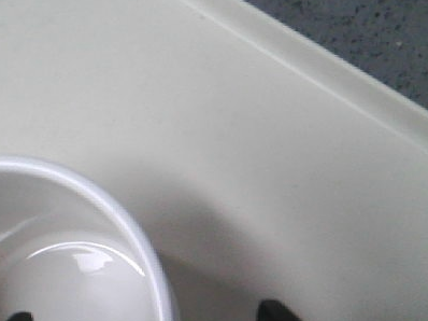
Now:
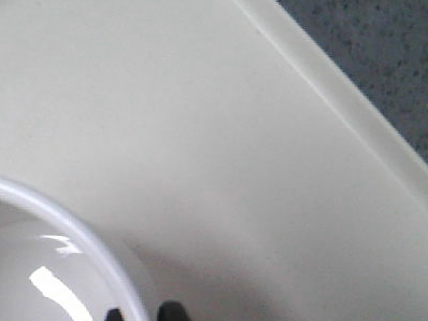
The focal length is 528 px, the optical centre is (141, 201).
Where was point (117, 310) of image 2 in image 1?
moved
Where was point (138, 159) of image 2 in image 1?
[114, 175]
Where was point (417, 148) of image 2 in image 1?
[399, 88]
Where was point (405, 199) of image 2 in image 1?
[401, 144]
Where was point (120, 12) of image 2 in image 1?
[64, 37]
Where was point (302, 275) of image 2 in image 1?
[312, 250]
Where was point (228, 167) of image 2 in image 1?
[207, 159]
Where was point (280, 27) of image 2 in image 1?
[225, 7]
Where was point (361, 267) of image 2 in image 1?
[373, 226]
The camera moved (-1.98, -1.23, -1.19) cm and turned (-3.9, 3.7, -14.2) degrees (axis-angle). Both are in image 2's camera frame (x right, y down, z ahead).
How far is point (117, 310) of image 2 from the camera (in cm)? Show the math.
Match in image 1: it moved, so can't triangulate
Depth by eye ≈ 11.0 cm
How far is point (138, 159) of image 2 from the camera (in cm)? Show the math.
Match in image 1: (114, 175)
Lens distortion: small
Corrected for the turn = (114, 175) rotated by (3.9, -3.7, 14.2) degrees = (91, 129)
Disparity in x = 91 - 138 = -47 px
Pixels from centre = 91 - 141 = -50 px
Depth = (focal length · move right - pixels from centre · move ahead) / disparity = (528 · (-1.98) - (-50) · (-1.19)) / (-47) = (-1045.44 - 59.5) / (-47) = -1104.94 / (-47) = 23.5 cm
